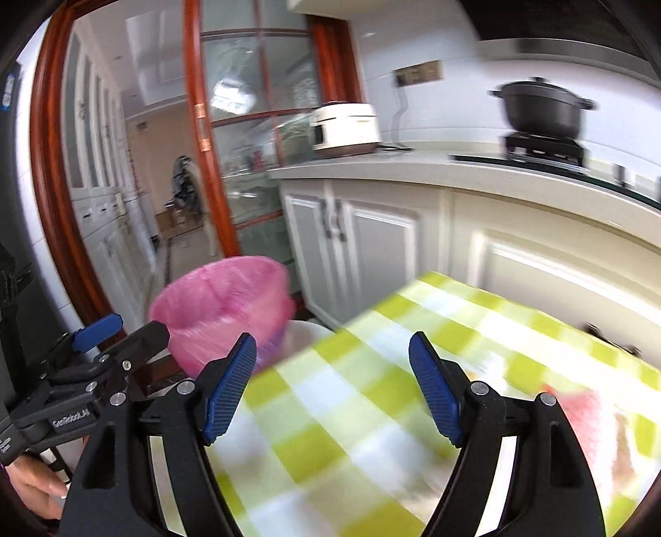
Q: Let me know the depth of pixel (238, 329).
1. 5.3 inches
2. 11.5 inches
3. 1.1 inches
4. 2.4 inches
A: 2. 11.5 inches
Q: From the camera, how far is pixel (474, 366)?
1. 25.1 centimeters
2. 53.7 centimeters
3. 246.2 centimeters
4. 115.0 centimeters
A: 1. 25.1 centimeters
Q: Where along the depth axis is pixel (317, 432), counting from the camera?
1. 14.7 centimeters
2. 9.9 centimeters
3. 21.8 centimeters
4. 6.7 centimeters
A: 3. 21.8 centimeters
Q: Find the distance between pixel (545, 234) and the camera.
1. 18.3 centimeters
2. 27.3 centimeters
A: 2. 27.3 centimeters
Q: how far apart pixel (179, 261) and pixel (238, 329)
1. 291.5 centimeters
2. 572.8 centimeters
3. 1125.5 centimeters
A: 1. 291.5 centimeters
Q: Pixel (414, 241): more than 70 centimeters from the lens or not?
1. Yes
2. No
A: 2. No
